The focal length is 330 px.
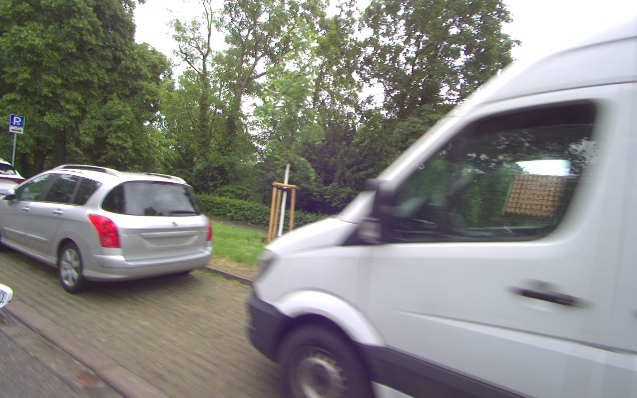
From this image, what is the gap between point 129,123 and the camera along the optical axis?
15752 millimetres

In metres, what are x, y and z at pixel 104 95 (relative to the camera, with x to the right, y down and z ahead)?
(-12.58, -6.35, 19.12)

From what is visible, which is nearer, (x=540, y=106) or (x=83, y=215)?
(x=540, y=106)

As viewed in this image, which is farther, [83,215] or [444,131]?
[83,215]

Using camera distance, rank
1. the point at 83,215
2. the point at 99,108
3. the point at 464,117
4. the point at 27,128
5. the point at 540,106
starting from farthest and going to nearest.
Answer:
1. the point at 99,108
2. the point at 27,128
3. the point at 83,215
4. the point at 464,117
5. the point at 540,106

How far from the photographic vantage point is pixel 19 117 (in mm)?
12717

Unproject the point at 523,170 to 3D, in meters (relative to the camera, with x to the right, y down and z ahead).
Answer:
(0.97, -0.17, 1.56)

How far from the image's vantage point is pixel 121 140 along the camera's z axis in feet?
50.6

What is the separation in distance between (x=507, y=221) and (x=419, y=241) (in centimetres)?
44

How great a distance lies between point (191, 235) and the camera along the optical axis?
15.0 ft

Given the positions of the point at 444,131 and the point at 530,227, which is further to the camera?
the point at 444,131

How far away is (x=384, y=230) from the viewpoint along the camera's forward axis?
1.82m

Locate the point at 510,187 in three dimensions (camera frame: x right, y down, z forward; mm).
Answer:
(936, -96, 1606)

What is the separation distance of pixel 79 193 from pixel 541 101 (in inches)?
191

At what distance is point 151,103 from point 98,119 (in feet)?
8.54

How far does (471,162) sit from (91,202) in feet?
13.9

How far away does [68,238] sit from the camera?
404 centimetres

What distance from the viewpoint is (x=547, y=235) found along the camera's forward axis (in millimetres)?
1552

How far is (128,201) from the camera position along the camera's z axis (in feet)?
13.3

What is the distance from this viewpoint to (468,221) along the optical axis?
68.3 inches

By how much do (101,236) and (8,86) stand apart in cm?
1687

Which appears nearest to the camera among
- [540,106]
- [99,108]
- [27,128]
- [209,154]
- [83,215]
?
[540,106]

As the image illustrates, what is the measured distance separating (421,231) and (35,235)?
17.0ft
